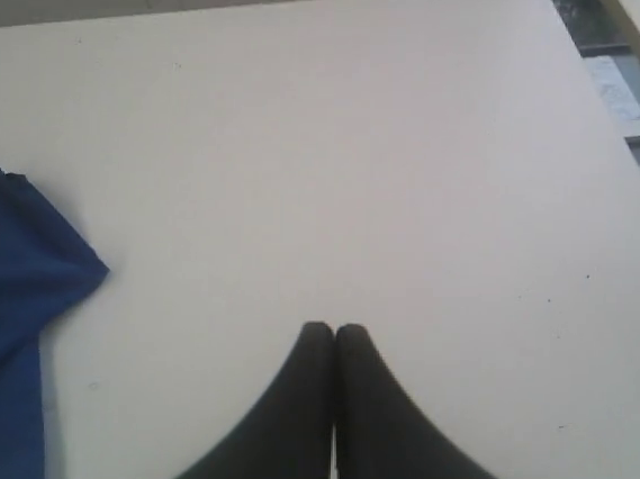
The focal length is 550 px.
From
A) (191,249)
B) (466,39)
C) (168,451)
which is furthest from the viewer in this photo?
(466,39)

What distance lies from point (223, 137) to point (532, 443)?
35.5 cm

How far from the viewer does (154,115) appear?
0.540 meters

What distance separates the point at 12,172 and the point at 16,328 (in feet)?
0.577

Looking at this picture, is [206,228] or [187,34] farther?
[187,34]

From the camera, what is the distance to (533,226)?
0.433m

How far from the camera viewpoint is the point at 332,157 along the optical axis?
491 mm

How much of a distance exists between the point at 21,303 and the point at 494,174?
37.9cm

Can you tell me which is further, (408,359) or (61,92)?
(61,92)

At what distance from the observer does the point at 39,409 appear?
37.9 cm

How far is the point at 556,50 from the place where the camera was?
544mm

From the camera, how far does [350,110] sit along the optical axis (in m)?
0.522

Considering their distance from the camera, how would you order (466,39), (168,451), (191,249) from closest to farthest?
(168,451), (191,249), (466,39)

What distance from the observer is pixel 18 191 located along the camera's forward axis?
463 mm

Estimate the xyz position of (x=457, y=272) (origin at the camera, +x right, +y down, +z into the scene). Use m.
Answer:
(0.103, 0.025, 0.416)

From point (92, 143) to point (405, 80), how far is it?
0.998ft

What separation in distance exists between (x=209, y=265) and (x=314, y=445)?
1.228 ft

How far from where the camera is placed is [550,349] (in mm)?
378

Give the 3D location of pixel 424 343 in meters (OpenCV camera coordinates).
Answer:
(0.073, 0.072, 0.388)

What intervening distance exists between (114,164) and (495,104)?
0.354 meters

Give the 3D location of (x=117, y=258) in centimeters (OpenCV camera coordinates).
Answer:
(-16.1, 1.5, 44.9)

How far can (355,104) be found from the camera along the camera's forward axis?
526 millimetres

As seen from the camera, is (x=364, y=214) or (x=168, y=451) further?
(x=364, y=214)
